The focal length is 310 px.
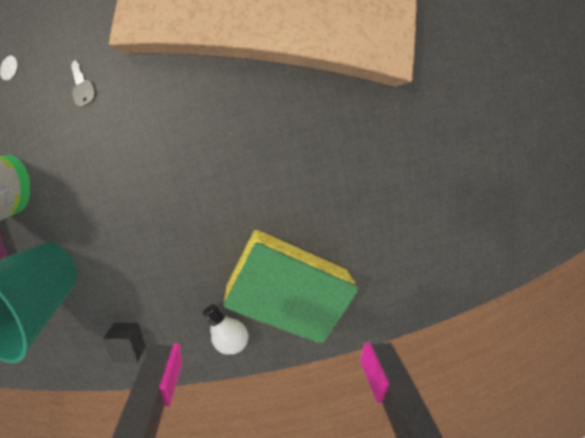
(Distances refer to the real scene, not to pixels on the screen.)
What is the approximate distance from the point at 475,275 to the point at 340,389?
115.3cm

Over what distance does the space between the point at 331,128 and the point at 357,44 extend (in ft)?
0.22

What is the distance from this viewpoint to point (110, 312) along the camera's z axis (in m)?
0.25

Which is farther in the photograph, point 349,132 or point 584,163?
point 584,163

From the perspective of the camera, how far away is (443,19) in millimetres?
216

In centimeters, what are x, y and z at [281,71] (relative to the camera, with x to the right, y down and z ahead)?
(-0.6, -11.0, 21.5)

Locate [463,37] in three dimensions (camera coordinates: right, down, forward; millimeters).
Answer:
(159, -160, 222)

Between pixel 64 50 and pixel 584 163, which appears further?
pixel 584 163

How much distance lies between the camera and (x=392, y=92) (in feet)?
0.75

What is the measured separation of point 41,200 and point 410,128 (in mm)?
324

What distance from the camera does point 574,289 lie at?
1.30 m

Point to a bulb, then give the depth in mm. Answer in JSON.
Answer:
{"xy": [225, 331], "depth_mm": 237}

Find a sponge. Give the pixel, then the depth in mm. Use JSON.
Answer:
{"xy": [289, 288], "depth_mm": 223}

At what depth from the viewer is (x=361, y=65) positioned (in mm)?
193

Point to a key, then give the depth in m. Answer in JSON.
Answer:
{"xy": [82, 87], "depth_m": 0.193}

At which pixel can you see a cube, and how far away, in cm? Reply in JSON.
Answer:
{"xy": [124, 342], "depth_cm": 22.9}

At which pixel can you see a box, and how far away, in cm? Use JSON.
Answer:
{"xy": [284, 8], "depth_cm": 17.7}

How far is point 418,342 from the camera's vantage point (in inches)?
47.08

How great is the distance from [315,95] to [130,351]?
0.863 ft

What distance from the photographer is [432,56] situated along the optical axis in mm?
224

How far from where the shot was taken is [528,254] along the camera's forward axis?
28.9cm

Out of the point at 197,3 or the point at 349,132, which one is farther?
the point at 349,132

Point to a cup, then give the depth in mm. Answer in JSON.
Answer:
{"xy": [25, 293], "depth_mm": 153}
